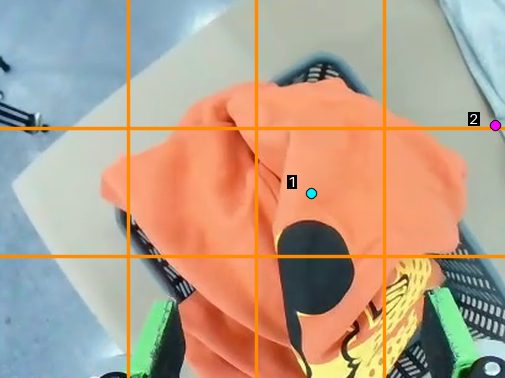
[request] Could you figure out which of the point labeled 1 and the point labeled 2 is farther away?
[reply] The point labeled 2 lies farther out.
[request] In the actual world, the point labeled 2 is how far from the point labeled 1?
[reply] Straight line: 34 centimetres.
